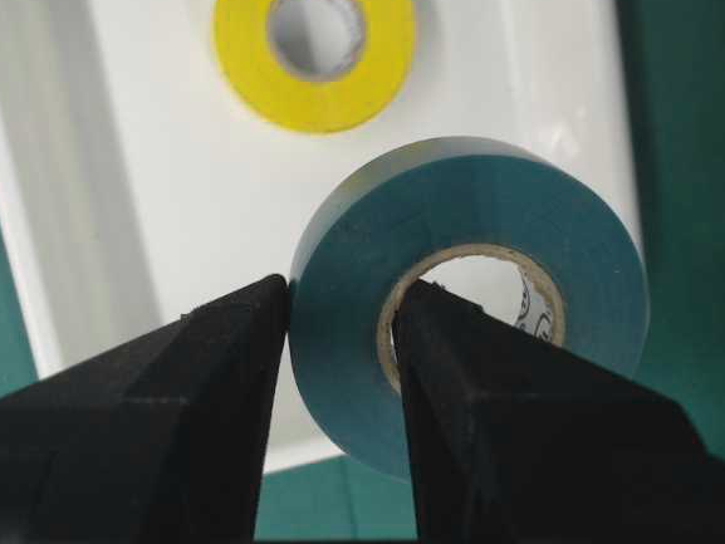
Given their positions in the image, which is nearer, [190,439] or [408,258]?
[190,439]

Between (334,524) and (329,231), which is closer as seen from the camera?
(329,231)

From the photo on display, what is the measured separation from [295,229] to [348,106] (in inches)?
2.12

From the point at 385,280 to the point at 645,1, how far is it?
0.851 feet

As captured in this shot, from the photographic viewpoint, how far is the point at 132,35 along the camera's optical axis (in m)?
0.299

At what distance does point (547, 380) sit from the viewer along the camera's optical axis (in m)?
0.096

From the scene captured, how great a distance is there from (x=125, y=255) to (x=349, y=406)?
0.179 meters

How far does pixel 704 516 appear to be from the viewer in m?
0.078

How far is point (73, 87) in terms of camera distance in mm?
296

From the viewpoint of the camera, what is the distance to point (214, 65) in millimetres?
308

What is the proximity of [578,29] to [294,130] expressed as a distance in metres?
0.112

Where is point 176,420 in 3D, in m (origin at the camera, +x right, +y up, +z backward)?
(-0.020, -0.016, -0.087)

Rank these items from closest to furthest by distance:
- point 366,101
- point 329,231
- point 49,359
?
1. point 329,231
2. point 49,359
3. point 366,101

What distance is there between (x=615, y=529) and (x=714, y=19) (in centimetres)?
33.2

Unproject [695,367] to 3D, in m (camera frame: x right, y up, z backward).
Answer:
(0.153, -0.044, -0.379)

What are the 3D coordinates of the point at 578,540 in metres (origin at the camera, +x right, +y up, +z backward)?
(0.021, -0.026, -0.078)

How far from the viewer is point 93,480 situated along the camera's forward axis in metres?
0.078

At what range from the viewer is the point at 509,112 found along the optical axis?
338mm

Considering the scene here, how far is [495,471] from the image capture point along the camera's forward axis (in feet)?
0.269

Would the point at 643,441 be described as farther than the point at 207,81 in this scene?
No

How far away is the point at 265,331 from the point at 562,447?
68 millimetres

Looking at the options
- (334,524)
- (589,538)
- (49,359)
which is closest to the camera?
(589,538)

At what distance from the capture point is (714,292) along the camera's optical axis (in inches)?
14.75
